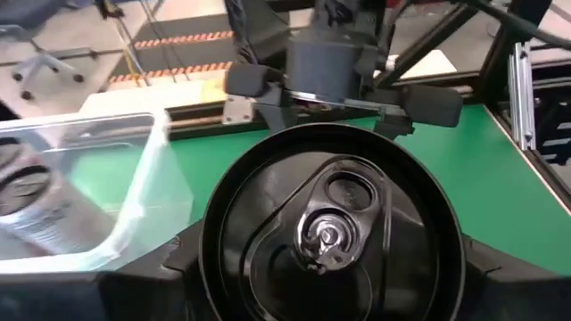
Roughly how far is the spot at pixel (x=140, y=15) from the spot at pixel (x=128, y=217) in the actual scene in cm? Number only.
358.2
Estimate how far from the lens the spot at pixel (x=149, y=194) is. Report lengths in cm. Number only.
27.7
Depth of the spot at pixel (x=140, y=15) from the viewer in cm? Number only.
306.9
I need to know which of the spot at pixel (x=438, y=254) and the spot at pixel (x=43, y=62) is farther from the camera.
spot at pixel (x=43, y=62)
What is the distance between the camera and the spot at pixel (x=220, y=154) in cm? Number only.
47.1
delta depth the spot at pixel (x=128, y=217) vs the spot at pixel (x=434, y=219) in cm? Number only.
15.5
Taking depth into account, what's the distance between the spot at pixel (x=434, y=219) and the spot at pixel (x=43, y=62) in cm? Number only.
338.2
Taking depth into account, what's the distance between the spot at pixel (x=438, y=254) and the spot at pixel (x=149, y=194) in cm? Number only.
26.8
